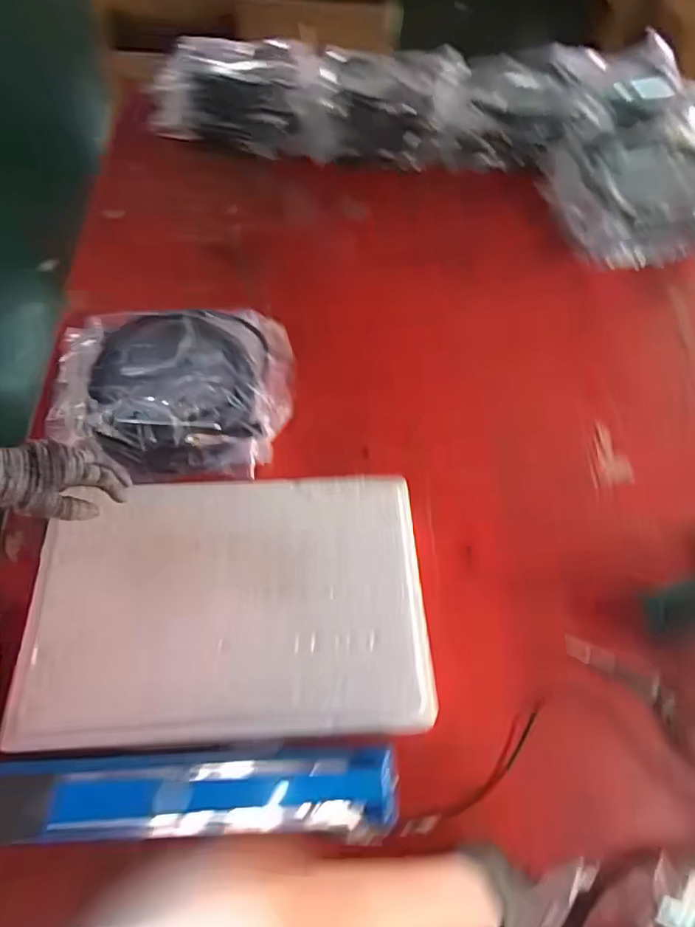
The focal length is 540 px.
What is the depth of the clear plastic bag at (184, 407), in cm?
71.9
